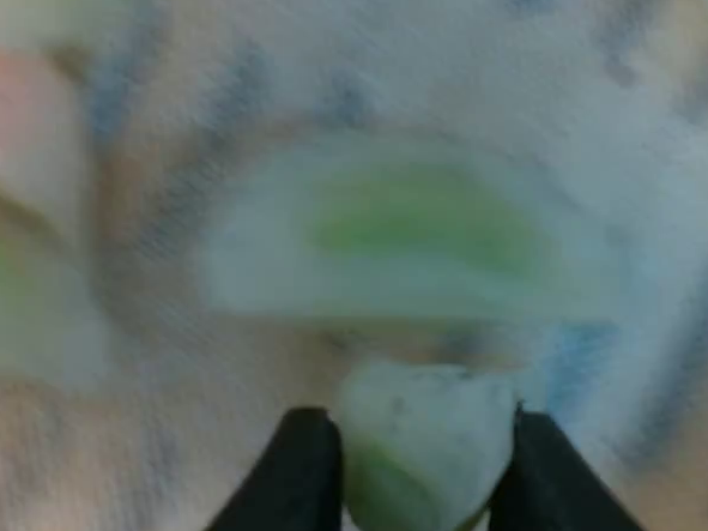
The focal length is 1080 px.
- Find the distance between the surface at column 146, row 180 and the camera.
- 12.8 centimetres
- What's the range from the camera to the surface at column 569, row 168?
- 13.8 centimetres
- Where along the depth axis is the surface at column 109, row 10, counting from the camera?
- 12.5 centimetres
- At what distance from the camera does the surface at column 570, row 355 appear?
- 13.6 centimetres
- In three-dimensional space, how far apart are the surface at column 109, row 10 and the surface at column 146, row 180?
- 2.0 centimetres
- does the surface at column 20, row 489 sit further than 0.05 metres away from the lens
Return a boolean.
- True
